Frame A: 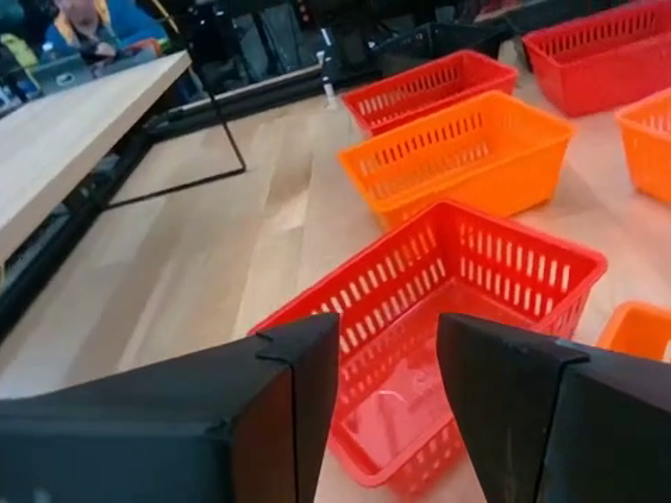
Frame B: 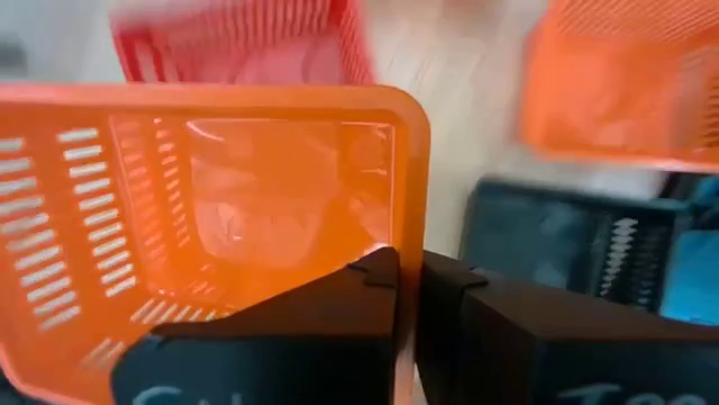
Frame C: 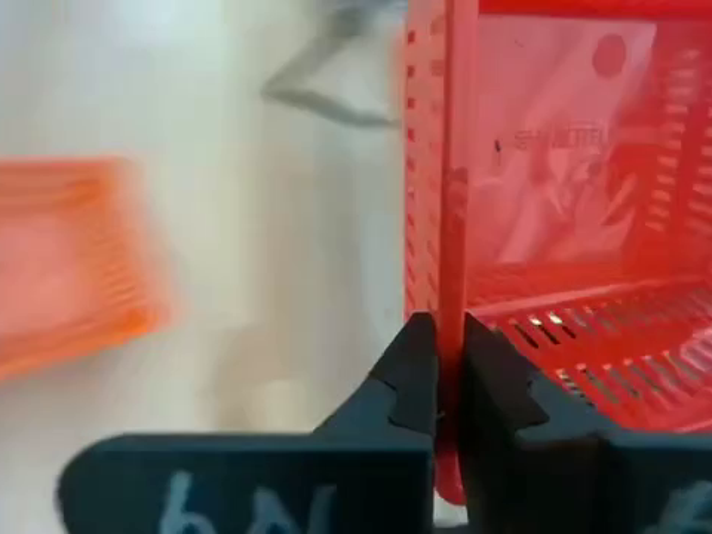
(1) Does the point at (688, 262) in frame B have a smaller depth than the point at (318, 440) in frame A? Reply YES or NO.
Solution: NO
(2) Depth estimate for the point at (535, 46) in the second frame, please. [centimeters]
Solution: About 33cm
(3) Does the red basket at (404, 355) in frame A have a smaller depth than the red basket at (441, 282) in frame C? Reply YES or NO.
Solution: NO
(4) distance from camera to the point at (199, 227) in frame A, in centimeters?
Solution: About 49cm
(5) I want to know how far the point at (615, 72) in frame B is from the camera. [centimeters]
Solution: About 32cm
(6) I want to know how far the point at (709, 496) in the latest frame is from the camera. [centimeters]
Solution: About 3cm
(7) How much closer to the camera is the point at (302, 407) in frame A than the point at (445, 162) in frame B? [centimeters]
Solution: 26cm
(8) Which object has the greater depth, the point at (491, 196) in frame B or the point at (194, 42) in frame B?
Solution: The point at (491, 196) in frame B
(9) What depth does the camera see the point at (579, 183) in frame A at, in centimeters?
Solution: About 36cm
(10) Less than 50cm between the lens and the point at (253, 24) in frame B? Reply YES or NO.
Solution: YES
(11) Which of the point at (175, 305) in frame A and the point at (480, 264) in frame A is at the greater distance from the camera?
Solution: The point at (175, 305) in frame A
